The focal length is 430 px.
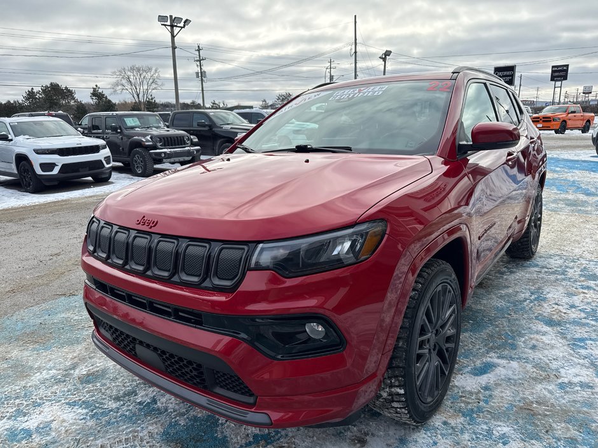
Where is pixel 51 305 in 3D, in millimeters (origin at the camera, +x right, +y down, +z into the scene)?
(-2084, 690, 3639)

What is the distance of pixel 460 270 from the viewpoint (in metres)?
2.45

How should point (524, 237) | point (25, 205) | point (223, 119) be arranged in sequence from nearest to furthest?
point (524, 237) → point (25, 205) → point (223, 119)

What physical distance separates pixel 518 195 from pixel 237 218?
2650 millimetres

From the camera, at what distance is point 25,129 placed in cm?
1046

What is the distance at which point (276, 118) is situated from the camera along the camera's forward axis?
3.48 meters

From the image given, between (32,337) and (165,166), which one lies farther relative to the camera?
(165,166)

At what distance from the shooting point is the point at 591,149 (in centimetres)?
1644

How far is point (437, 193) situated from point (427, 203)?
0.13 metres

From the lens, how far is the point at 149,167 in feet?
37.2

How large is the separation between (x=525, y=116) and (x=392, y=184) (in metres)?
3.25

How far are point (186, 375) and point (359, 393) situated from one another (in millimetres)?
730

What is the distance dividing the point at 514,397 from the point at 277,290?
160 centimetres

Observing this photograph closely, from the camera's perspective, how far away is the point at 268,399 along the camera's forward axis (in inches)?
63.4

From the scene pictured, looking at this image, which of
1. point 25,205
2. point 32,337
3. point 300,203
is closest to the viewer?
point 300,203

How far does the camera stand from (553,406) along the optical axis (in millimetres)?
2236

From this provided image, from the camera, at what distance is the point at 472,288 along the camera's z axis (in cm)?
257

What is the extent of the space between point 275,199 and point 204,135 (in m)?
12.3

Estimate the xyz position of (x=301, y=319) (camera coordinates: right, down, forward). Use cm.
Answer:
(1, 34, 155)

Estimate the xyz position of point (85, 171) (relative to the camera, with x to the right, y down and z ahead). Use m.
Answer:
(-5.00, -1.22, 10.12)

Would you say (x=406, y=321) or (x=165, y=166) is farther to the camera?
(x=165, y=166)

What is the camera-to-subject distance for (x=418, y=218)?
1.85 m

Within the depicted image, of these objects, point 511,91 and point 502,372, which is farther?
point 511,91
